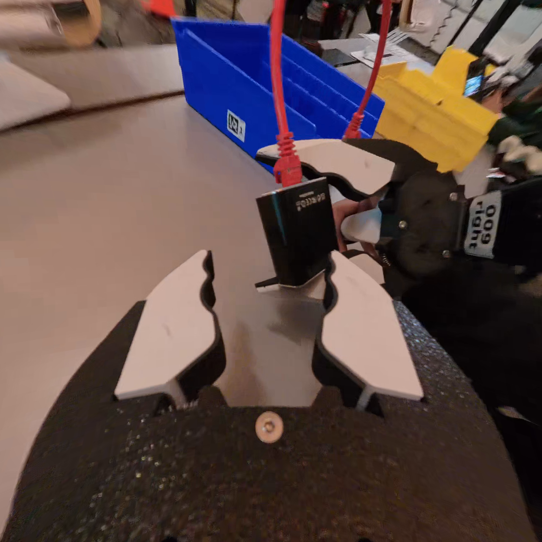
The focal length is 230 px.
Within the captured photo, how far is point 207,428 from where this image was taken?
0.05 metres

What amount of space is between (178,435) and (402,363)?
0.201 ft

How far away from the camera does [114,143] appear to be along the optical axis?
0.31 m

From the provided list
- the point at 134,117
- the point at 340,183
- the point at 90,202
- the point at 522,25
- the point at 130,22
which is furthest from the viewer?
the point at 522,25

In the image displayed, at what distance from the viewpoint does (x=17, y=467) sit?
0.15 metres

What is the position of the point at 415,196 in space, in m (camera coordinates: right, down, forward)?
(0.099, -0.051, 0.156)

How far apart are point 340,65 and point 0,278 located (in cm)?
105.8

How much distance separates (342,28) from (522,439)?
431.0 cm

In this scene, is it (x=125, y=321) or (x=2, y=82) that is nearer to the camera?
(x=125, y=321)

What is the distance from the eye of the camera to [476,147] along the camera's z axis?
0.47 meters

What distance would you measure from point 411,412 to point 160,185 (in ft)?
1.09

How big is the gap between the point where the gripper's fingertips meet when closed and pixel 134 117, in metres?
0.38

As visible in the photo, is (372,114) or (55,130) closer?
(55,130)

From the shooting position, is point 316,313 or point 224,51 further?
point 224,51

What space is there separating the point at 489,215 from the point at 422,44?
5.82 meters

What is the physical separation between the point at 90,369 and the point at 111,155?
340 millimetres

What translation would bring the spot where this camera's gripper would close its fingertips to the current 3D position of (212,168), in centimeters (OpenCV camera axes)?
(-8.7, -14.2, 19.7)

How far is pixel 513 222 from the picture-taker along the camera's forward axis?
0.12m

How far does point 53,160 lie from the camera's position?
275 mm

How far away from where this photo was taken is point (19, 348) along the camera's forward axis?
17.7cm

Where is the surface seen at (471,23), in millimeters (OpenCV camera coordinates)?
(3057, -3782, 3476)

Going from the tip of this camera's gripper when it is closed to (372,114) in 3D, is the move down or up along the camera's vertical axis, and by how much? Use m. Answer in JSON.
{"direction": "up", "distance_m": 0.264}

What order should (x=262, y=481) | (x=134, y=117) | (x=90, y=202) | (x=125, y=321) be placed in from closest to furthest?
1. (x=262, y=481)
2. (x=125, y=321)
3. (x=90, y=202)
4. (x=134, y=117)

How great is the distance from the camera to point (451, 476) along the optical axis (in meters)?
0.04

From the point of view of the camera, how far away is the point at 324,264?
15.2 centimetres

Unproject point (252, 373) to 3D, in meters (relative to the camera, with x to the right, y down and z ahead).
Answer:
(-0.017, 0.094, 0.209)

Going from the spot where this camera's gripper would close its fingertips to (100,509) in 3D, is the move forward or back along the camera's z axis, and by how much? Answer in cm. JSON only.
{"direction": "back", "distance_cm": 10.4}
